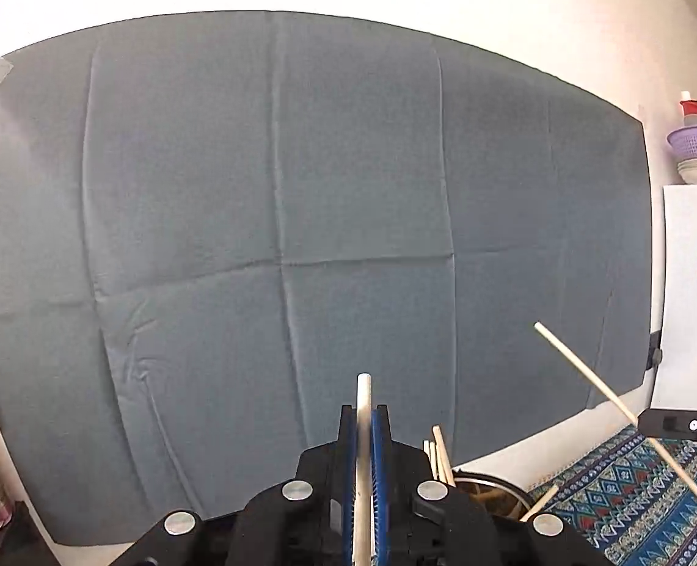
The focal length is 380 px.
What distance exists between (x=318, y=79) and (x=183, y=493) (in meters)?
0.493

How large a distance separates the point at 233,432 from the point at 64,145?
363mm

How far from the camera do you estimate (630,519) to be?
0.300 metres

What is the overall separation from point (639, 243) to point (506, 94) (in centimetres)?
45.5

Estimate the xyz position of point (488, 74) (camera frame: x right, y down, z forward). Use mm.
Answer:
(194, -303, 450)

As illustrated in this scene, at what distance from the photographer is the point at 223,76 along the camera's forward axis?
1.117 ft

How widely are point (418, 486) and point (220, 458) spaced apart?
1.192 ft

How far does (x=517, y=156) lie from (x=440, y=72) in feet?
0.528

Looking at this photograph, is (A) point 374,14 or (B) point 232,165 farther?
(A) point 374,14

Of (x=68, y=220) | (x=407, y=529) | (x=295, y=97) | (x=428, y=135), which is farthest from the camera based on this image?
(x=428, y=135)

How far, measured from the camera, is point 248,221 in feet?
1.190

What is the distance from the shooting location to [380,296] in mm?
415

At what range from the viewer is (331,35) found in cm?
37.4

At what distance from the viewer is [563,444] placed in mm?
520

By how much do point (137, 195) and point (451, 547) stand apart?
1.237ft

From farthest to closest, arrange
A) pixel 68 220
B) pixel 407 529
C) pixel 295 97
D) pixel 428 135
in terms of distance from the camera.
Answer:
pixel 428 135 > pixel 295 97 > pixel 68 220 > pixel 407 529

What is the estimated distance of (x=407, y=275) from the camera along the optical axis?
0.425m

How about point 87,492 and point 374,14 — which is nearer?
point 87,492

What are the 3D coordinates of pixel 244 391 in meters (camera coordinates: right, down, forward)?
(-0.110, 0.111, 0.372)

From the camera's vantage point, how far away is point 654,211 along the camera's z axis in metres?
0.640

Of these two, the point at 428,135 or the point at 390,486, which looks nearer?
the point at 390,486

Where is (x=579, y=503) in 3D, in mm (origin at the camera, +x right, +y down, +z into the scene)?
(308, 284, 363)

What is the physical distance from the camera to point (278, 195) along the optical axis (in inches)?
14.62
